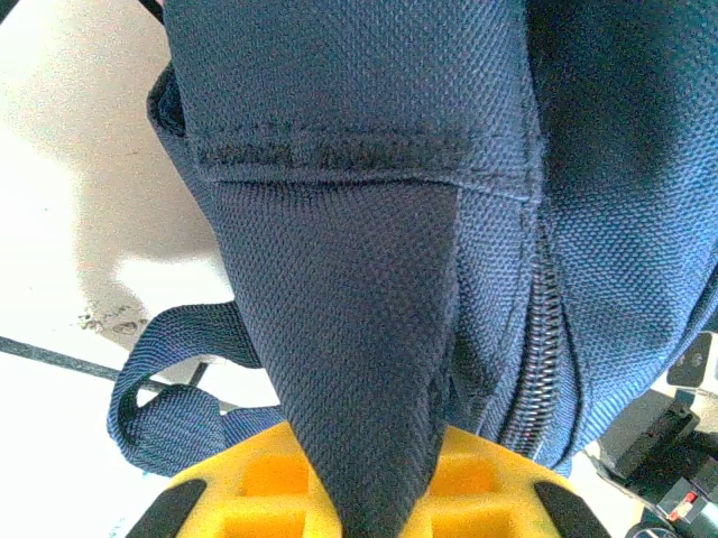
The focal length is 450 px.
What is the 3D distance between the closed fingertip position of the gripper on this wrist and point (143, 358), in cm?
6.2

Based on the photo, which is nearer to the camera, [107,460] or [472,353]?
[472,353]

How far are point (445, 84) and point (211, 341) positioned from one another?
3.64 inches

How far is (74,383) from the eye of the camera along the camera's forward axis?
0.426 feet

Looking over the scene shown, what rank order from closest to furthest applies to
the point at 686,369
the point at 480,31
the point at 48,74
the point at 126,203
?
the point at 480,31, the point at 48,74, the point at 126,203, the point at 686,369

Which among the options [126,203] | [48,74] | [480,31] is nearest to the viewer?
[480,31]

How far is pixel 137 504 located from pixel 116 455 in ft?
0.076

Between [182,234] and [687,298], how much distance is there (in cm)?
13.4

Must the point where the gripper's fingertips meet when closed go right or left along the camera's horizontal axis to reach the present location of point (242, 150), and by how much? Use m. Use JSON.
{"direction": "left", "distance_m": 0.018}

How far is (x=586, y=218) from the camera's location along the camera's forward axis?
0.216 feet

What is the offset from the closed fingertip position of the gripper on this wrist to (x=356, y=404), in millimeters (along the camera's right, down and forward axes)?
(-2, -16, -34)

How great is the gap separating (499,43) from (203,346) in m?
0.101

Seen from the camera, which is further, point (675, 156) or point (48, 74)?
point (48, 74)

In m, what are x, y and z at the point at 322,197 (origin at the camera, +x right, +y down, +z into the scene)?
(-0.005, -0.010, 0.062)

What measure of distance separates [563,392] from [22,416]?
137 millimetres

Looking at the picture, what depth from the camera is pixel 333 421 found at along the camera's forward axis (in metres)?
0.061

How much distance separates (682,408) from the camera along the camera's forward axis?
0.941 ft

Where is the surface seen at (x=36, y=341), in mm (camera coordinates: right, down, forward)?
(-88, 19, 120)

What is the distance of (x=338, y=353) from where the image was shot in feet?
0.202

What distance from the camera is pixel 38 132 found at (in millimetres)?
111

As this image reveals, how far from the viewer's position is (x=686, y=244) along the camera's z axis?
0.217 ft

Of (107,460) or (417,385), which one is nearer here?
(417,385)

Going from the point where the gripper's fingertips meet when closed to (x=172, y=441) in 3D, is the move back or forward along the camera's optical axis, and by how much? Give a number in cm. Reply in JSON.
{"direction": "forward", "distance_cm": 2.1}

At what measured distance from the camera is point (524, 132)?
0.060 m

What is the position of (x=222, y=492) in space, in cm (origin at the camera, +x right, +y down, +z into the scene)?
(-1.9, 3.1, 6.1)

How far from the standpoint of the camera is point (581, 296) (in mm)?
69
